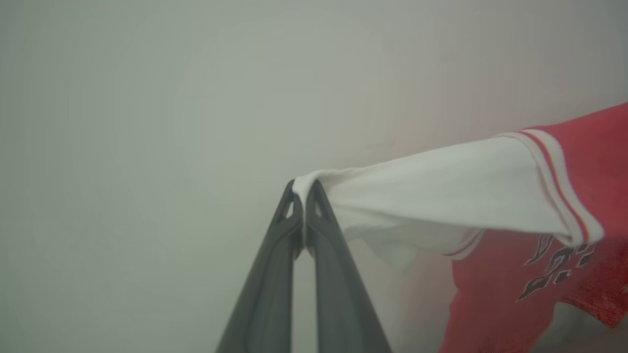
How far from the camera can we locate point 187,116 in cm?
26.2

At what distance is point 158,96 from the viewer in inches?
10.05

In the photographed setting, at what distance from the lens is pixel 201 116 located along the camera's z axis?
264 mm
